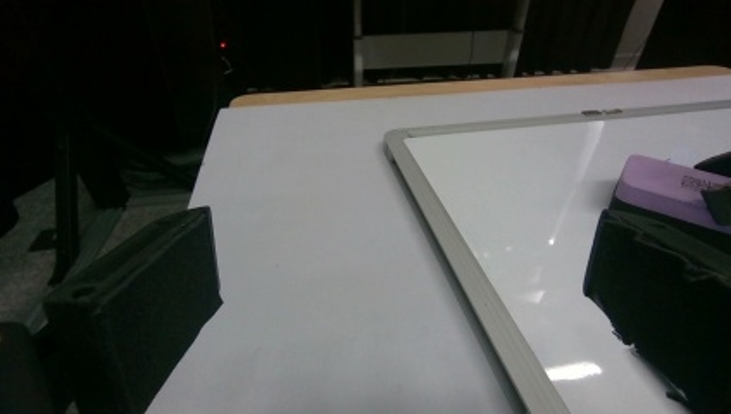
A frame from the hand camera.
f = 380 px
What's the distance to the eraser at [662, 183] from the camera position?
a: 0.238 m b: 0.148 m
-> a
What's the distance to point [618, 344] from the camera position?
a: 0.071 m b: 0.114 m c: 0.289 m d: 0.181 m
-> d
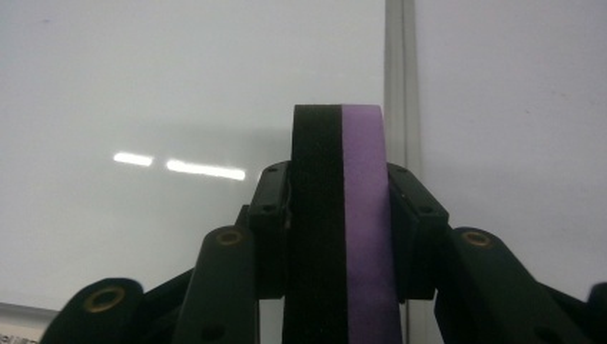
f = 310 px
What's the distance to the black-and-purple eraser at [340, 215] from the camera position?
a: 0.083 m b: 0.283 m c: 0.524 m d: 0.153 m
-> a
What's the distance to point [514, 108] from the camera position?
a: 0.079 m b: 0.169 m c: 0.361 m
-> b
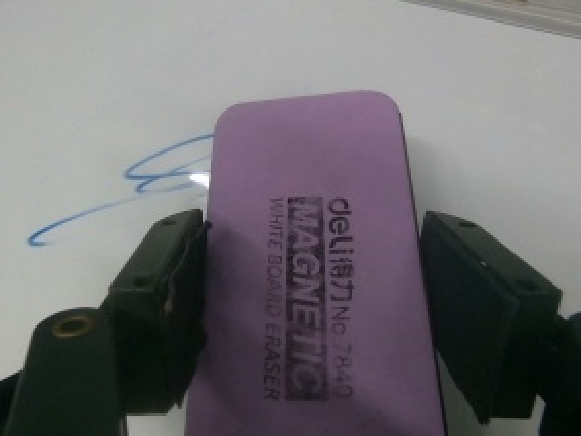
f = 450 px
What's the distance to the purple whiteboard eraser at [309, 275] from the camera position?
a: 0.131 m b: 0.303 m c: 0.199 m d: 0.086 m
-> d
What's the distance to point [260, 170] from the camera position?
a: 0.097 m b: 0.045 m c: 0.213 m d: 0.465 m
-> a
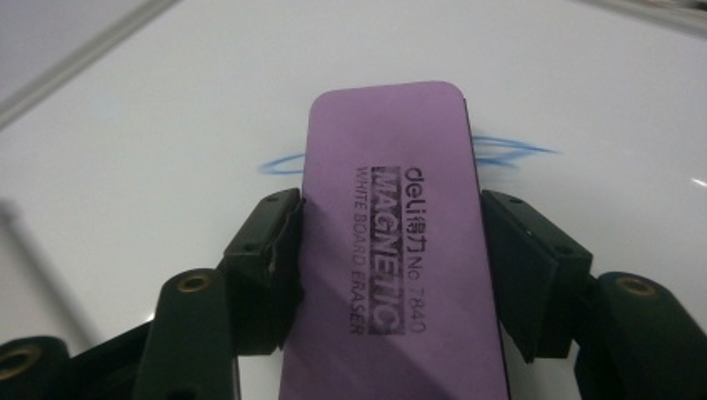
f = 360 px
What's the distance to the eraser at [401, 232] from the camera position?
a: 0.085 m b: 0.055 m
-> a
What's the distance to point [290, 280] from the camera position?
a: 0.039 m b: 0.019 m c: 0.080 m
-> c
